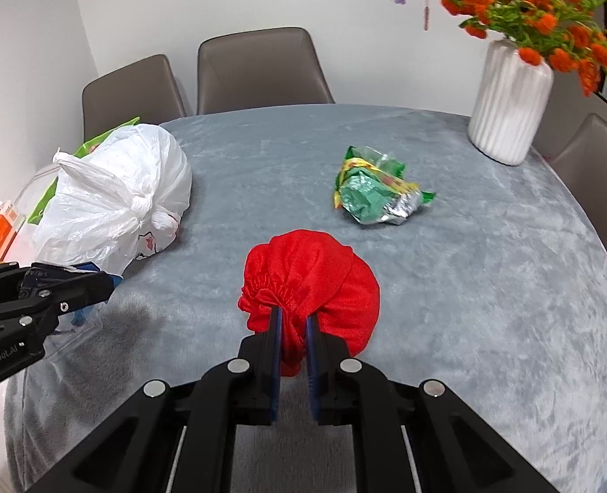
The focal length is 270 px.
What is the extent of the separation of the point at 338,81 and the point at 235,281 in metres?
0.934

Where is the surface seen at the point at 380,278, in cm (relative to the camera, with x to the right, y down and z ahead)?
(6.9, 2.8, 23.3)

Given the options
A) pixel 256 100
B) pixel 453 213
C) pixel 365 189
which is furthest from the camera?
pixel 256 100

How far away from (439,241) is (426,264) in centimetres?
3.7

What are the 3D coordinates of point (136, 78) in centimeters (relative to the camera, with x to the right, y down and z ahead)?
(-56.6, -58.2, 66.5)

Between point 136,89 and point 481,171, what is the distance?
1008mm

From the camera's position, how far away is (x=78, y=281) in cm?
10.8

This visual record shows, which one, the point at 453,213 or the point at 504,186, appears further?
the point at 504,186

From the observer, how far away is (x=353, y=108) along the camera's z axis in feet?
1.491

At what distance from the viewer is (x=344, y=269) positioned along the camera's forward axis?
130 mm

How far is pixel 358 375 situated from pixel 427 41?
1120 mm

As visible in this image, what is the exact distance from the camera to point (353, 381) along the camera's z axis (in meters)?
0.072

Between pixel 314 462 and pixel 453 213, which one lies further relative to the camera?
pixel 453 213

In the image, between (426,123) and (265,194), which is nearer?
(265,194)

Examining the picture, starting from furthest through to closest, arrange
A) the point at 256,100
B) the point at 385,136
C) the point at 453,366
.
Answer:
the point at 256,100 → the point at 385,136 → the point at 453,366

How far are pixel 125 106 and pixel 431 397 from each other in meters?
1.060

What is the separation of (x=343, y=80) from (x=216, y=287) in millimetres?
946

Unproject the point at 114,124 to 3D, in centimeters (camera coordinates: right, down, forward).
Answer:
(-67.4, -44.1, 72.0)

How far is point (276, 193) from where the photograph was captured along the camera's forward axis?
310 millimetres

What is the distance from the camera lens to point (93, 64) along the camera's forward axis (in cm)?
67.4

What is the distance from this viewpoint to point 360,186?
0.236 m

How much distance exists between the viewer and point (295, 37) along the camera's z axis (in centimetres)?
70.5

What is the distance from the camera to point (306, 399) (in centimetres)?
17.3
